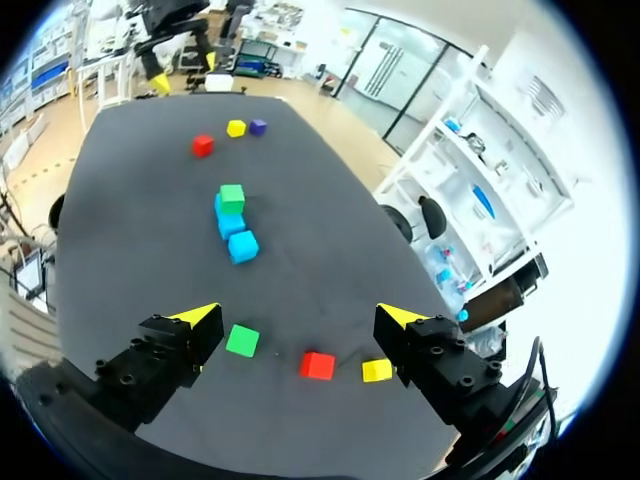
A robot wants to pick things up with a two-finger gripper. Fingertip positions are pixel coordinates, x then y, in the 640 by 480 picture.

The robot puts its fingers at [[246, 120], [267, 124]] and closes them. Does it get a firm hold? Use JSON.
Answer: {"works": false, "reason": "misses"}

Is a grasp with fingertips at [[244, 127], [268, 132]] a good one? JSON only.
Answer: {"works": true}

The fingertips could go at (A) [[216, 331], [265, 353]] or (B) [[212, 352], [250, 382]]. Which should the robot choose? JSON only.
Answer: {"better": "A", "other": "slips"}

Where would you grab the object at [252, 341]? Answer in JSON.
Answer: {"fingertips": [[219, 334], [261, 349]]}

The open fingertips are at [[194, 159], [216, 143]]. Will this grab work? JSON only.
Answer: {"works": true}

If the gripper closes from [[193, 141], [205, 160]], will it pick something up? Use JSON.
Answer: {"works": true}

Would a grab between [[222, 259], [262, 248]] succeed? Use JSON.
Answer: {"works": true}

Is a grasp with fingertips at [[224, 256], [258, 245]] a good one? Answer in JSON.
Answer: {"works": true}

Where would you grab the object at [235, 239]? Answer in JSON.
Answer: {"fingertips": [[215, 258], [266, 243]]}

